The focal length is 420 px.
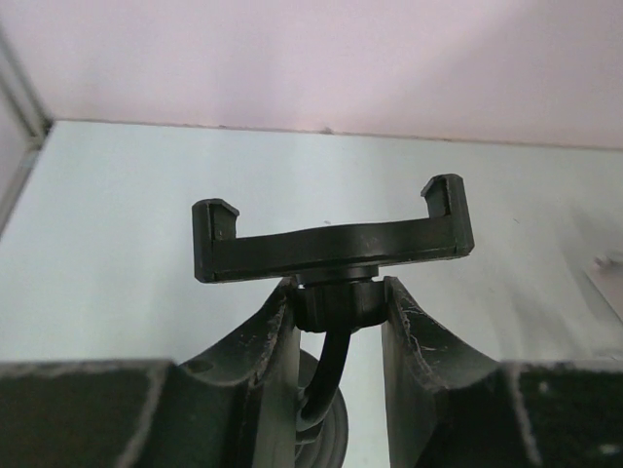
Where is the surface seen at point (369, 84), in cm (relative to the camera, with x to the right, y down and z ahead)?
(7.6, -19.4, 53.8)

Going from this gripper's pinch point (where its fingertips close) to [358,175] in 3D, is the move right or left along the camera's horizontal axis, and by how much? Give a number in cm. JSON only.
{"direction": "right", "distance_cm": 5.1}

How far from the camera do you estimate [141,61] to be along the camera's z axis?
0.509 meters

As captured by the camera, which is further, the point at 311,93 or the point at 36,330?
the point at 311,93

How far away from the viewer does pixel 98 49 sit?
1.627 ft

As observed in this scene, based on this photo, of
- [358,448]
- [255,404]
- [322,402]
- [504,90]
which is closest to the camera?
[255,404]

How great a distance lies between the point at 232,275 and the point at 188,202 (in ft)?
1.342

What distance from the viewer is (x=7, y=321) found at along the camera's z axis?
1.340ft

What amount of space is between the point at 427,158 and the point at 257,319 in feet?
1.731

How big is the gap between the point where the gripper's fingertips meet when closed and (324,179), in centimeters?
40.4

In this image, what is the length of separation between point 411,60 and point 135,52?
325 millimetres

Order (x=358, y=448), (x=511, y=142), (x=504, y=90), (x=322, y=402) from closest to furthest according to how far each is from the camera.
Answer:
1. (x=322, y=402)
2. (x=358, y=448)
3. (x=504, y=90)
4. (x=511, y=142)

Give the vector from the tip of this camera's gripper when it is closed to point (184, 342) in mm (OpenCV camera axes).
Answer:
(-131, 84, 257)

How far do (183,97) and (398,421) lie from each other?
53.1 centimetres

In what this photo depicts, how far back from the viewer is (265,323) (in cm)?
10.3

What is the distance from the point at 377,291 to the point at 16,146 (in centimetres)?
57.6

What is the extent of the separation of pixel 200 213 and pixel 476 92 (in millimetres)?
537

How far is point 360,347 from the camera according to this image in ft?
1.352

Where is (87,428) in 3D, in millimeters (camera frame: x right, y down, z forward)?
(-17, 15, 33)

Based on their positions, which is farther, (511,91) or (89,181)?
(511,91)

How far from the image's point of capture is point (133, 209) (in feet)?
1.620

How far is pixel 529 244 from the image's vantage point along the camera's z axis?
0.505m

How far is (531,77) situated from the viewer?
0.534 meters

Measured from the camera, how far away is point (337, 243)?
11.0 cm

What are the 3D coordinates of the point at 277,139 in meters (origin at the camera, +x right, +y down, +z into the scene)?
(-0.044, -0.129, 0.581)

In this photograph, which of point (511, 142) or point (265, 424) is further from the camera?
point (511, 142)

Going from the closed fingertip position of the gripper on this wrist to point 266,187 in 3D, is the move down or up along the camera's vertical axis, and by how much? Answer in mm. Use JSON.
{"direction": "up", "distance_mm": 75}
